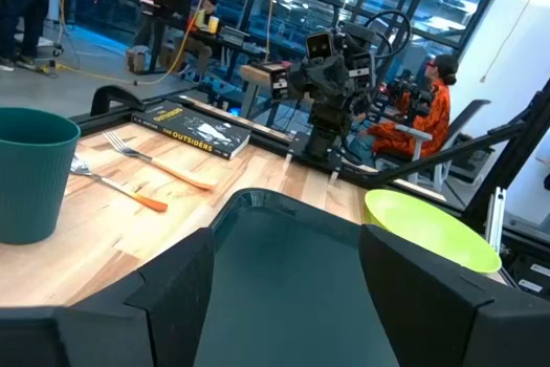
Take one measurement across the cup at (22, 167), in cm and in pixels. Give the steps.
Real size ≈ 12.2 cm
Opposite edges: (22, 108), (22, 243)
Apparent size = 243 - 108 = 135 px
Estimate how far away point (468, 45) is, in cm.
409.2
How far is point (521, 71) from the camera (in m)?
3.891
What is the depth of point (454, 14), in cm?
406.9
